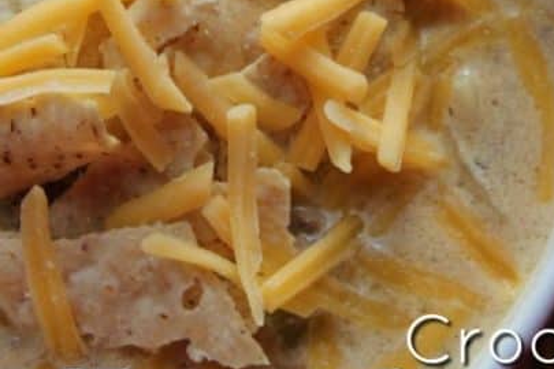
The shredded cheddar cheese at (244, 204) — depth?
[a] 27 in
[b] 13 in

b

